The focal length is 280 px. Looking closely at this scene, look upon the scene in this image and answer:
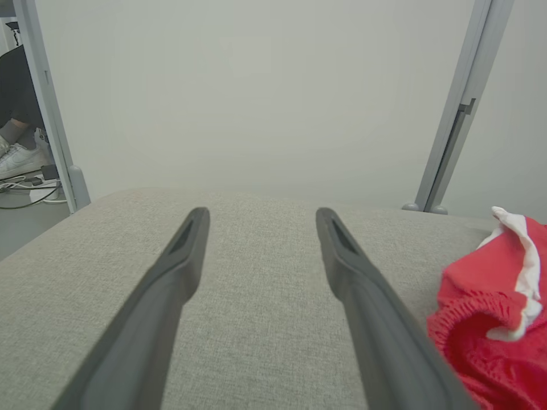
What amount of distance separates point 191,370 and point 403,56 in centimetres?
64.8

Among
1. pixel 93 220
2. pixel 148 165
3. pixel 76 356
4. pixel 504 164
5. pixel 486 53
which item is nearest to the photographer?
pixel 76 356

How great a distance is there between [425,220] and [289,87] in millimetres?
411

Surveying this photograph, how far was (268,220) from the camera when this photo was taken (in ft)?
1.24

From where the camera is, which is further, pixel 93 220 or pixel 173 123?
pixel 173 123

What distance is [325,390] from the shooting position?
0.19m

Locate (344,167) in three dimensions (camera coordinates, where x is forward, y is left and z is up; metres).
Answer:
(0.700, -0.178, 0.096)

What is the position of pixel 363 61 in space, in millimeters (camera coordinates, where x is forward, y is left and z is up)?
(581, -191, 303)

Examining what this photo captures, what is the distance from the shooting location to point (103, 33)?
63.2cm

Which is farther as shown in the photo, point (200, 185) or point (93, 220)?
point (200, 185)

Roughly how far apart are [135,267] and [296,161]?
0.50 meters

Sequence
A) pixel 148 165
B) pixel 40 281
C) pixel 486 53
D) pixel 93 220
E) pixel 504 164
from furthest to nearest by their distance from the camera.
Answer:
pixel 148 165 → pixel 504 164 → pixel 486 53 → pixel 93 220 → pixel 40 281

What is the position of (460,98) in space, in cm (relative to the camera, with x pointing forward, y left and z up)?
(59.1, -40.2, 23.0)

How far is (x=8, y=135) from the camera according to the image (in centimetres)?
121.8

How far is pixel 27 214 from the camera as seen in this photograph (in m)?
1.07

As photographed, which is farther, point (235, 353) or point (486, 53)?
point (486, 53)

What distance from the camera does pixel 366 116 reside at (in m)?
0.63

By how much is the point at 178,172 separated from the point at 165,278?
2.490 ft

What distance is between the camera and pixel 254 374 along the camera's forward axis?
0.20 metres

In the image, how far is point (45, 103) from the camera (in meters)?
0.74

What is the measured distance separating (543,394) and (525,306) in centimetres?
5.9

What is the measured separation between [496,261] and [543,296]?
2.11 inches

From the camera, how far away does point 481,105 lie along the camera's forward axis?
0.59m
